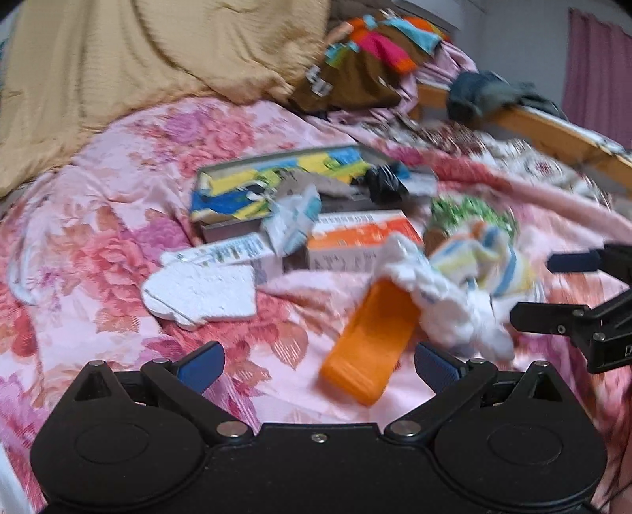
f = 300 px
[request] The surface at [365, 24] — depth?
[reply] about 68.6 centimetres
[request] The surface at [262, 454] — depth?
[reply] about 5.2 centimetres
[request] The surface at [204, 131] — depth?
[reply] about 64.5 centimetres
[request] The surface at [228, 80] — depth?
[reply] about 67.0 centimetres
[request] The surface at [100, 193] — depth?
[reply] about 41.9 centimetres
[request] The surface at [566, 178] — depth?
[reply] about 40.9 centimetres
